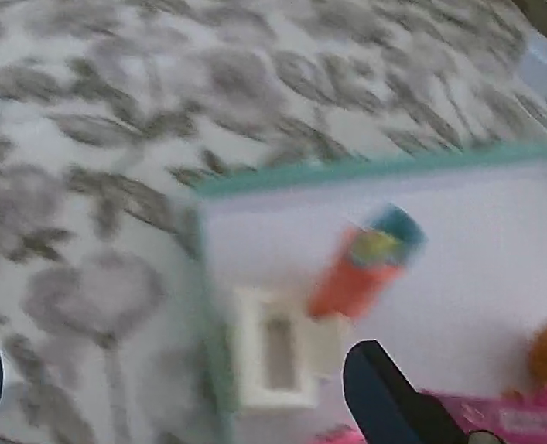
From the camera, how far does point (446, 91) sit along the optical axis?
12.72 inches

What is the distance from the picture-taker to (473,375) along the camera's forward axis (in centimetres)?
21.4

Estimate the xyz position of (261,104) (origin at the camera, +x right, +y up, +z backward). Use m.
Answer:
(-0.006, 0.072, -0.287)

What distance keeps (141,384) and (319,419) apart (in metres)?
0.08

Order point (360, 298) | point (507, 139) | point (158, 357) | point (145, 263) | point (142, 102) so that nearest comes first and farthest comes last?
point (360, 298) < point (158, 357) < point (145, 263) < point (142, 102) < point (507, 139)

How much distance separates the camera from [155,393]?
19.1 centimetres

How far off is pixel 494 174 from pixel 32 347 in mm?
278

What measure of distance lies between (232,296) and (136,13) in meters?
0.25

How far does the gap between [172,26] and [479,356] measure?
0.29 m

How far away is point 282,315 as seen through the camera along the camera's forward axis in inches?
7.49

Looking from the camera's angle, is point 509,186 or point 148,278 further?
point 509,186

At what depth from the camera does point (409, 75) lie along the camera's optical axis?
32.5cm

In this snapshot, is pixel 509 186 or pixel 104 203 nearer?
pixel 104 203

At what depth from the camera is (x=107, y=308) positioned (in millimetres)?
207

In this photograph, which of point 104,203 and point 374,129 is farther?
point 374,129

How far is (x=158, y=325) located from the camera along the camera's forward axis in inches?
8.18

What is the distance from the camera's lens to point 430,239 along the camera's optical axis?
251 mm

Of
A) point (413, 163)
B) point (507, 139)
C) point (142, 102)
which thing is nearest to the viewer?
point (413, 163)

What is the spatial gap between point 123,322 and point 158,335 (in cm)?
1.8

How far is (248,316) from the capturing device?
0.600 feet

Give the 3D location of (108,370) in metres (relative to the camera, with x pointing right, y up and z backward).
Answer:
(-0.070, -0.066, -0.193)

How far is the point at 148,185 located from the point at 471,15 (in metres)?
0.35

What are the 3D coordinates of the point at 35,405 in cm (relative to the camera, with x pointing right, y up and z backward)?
(-10.0, -8.2, -17.7)
